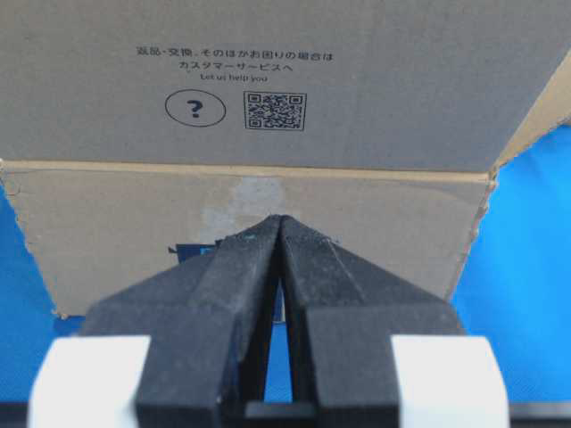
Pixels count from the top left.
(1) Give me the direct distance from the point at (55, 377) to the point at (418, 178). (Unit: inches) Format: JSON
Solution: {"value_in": 6.6}
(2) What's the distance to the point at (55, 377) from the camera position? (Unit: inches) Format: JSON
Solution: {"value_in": 2.6}
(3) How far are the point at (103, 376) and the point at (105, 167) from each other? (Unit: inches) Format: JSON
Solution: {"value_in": 6.0}
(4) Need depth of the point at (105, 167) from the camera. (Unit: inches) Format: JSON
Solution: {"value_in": 8.2}
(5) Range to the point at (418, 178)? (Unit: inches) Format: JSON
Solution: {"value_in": 8.3}
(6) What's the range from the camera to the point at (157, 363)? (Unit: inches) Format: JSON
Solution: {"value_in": 2.7}
